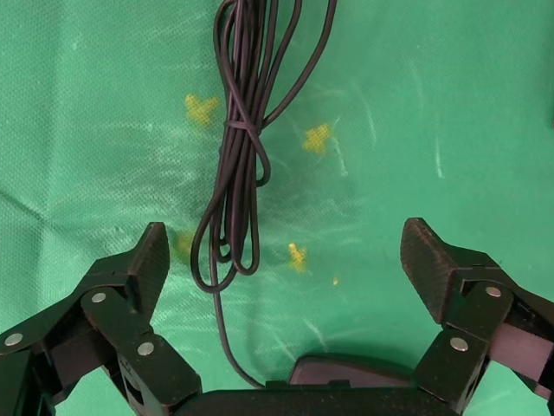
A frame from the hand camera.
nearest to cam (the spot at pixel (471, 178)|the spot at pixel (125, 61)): spot at pixel (125, 61)
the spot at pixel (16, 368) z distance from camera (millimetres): 76
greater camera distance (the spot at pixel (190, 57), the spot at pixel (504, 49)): spot at pixel (504, 49)
